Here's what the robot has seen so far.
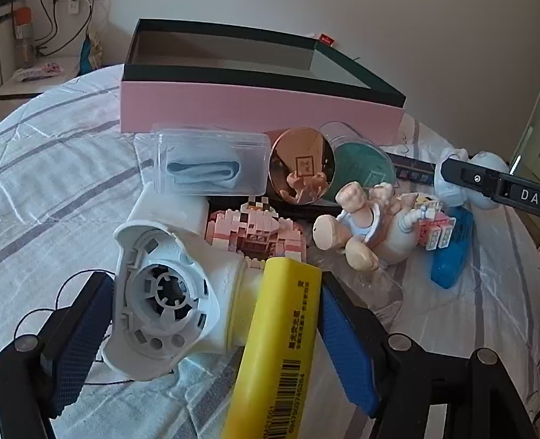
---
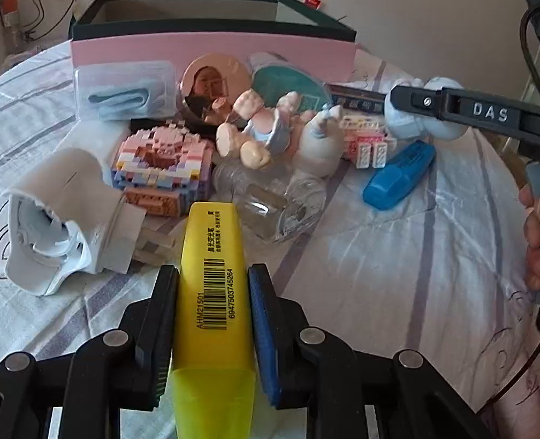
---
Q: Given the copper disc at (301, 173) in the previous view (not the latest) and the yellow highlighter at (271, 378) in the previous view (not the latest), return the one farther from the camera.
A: The copper disc
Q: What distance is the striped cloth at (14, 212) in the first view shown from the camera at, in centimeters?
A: 14.9 cm
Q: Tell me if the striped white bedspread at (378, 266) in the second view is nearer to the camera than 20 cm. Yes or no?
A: Yes
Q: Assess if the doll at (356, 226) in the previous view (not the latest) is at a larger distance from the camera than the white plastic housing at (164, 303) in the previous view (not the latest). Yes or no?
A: Yes
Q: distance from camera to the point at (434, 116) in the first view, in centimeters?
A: 196.9 cm
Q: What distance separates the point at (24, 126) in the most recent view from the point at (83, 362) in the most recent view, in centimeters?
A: 21.2 cm
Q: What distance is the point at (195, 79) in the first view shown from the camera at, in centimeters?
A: 23.6 cm
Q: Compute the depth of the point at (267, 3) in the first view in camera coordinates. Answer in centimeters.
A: 122.5 cm
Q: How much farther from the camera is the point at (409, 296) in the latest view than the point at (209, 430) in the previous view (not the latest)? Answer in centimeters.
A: 4.3 cm
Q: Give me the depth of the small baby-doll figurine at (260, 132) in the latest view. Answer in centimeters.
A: 16.1 cm
